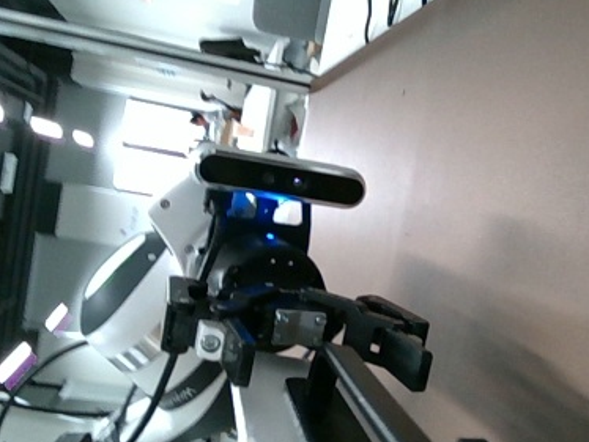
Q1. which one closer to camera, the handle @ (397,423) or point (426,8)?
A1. The handle @ (397,423)

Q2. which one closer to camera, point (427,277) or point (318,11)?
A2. Point (427,277)

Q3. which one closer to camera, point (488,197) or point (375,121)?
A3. Point (488,197)

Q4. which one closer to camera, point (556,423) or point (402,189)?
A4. Point (556,423)

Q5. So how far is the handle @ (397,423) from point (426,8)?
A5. 0.588 m

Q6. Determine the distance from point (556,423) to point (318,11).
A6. 2.019 m

